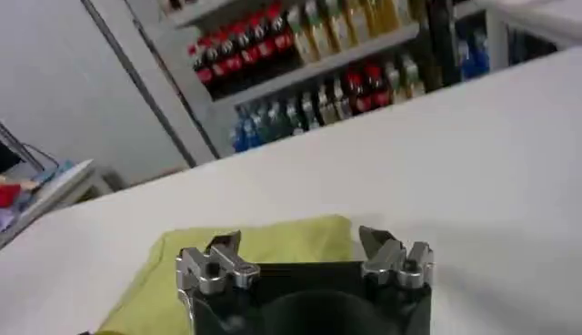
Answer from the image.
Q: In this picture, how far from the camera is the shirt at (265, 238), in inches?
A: Roughly 14.4 inches from the viewpoint.
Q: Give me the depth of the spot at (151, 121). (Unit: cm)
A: 206.4 centimeters from the camera.
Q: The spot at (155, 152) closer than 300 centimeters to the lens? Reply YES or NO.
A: YES.
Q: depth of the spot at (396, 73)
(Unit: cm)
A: Approximately 109.6 centimeters.
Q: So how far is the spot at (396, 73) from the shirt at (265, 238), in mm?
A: Approximately 952 millimeters.
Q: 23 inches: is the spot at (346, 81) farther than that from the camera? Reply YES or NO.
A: YES.
